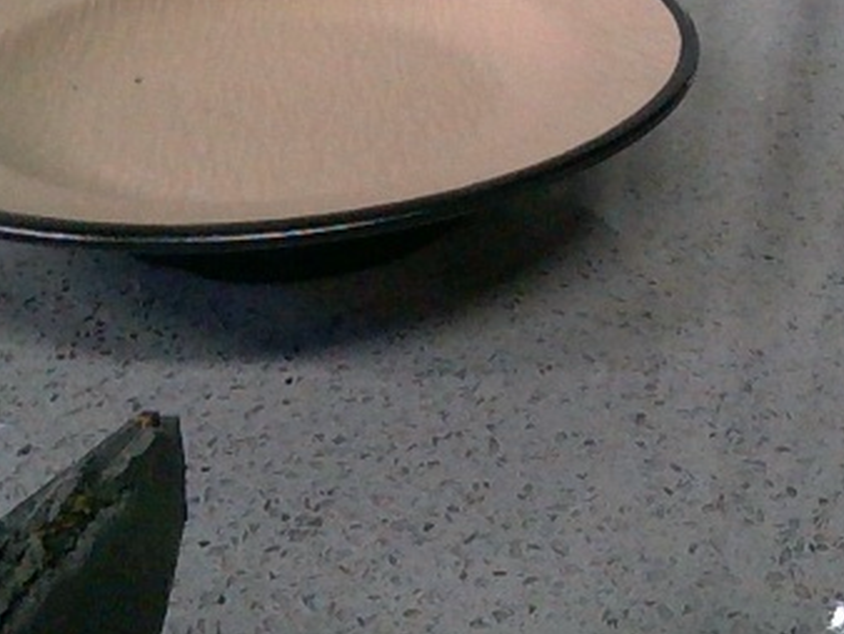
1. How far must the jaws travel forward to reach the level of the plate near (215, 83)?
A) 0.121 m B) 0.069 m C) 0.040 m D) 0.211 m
D) 0.211 m
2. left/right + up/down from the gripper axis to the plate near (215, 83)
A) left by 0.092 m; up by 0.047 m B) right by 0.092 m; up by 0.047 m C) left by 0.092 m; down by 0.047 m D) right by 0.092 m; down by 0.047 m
C) left by 0.092 m; down by 0.047 m
